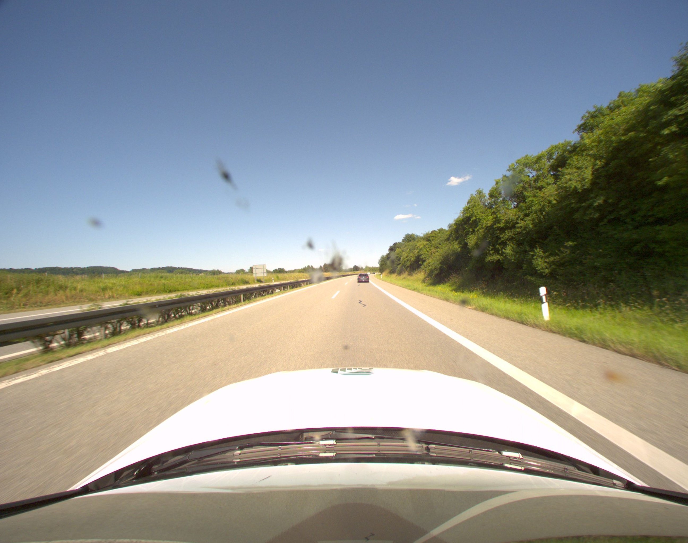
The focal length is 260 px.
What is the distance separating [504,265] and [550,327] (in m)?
8.88

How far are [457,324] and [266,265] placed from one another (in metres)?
53.6

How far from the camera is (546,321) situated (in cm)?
676

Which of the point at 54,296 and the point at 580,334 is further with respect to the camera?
the point at 54,296

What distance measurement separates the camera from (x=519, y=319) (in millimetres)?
7639

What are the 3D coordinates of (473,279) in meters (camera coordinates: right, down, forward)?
(9.72, 0.70, 20.09)

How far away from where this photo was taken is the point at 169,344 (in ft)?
18.6

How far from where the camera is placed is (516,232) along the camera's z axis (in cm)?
1394

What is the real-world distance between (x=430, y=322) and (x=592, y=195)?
24.8 ft

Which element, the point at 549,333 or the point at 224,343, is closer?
the point at 224,343

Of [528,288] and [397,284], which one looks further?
[397,284]

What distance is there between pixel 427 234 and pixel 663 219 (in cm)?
3680

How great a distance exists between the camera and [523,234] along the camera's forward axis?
1286 cm

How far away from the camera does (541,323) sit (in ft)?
22.1

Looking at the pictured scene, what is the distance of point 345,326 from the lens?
7245 mm

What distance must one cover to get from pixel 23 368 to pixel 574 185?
14.9 meters

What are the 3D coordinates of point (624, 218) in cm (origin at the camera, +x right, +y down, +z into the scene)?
(927, -172, 866)

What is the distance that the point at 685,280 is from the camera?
7266 mm

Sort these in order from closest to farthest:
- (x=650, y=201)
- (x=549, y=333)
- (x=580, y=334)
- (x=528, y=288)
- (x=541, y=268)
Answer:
(x=580, y=334) → (x=549, y=333) → (x=650, y=201) → (x=541, y=268) → (x=528, y=288)

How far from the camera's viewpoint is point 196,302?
9.59 m

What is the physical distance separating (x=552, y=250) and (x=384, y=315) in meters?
8.87

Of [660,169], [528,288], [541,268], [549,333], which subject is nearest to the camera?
[549,333]

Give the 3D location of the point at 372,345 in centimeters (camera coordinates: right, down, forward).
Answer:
(50, 156, 538)
